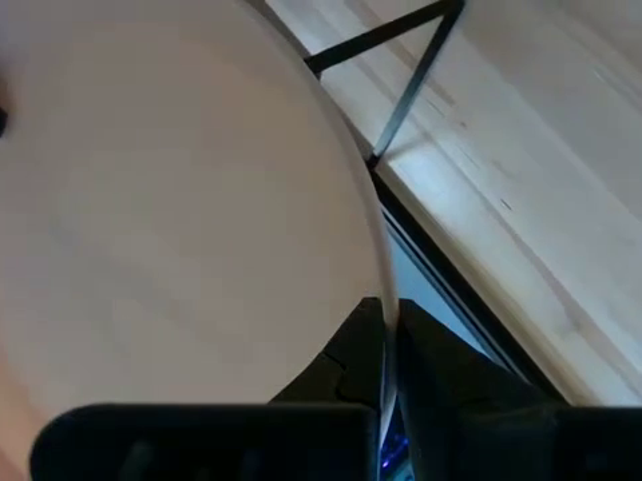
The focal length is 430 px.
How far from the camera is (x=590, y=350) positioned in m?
0.348

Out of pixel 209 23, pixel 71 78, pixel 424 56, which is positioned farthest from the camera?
pixel 424 56

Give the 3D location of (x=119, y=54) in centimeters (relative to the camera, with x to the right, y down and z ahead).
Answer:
(-5.8, -5.4, 12.9)

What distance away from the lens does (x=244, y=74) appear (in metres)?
0.114

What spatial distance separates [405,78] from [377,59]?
0.036 meters

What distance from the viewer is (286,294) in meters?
0.128

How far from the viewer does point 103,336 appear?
16.2cm

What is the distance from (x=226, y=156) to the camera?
12.6 cm

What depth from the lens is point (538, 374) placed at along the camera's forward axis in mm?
411

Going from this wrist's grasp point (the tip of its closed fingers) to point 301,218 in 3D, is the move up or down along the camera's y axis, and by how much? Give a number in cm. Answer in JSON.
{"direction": "up", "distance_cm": 2.6}

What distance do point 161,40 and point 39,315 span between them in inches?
4.49

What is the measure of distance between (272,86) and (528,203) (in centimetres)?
28.1

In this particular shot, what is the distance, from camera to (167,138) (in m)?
0.133

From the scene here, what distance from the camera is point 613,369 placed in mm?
338

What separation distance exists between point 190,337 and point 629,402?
37.2cm

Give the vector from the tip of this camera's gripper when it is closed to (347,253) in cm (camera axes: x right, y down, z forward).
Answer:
(-1.1, -1.7, 0.5)

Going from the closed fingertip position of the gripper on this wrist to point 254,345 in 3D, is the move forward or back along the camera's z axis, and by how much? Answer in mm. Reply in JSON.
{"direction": "forward", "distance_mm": 29}

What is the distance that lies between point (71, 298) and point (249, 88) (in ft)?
0.353

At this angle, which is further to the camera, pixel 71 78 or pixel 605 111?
pixel 605 111

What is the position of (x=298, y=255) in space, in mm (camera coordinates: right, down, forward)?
(-6, 4, 123)

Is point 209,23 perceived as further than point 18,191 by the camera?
No

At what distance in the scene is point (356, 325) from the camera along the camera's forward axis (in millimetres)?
87

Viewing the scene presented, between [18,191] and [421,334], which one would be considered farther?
[18,191]

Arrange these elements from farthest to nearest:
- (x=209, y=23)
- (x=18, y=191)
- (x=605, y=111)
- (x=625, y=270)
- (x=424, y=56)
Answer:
(x=424, y=56) → (x=625, y=270) → (x=605, y=111) → (x=18, y=191) → (x=209, y=23)

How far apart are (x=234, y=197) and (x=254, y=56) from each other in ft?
0.129

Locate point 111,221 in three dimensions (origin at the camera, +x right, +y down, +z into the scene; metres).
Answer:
(-0.071, -0.007, 0.153)

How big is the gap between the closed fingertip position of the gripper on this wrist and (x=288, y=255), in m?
0.036
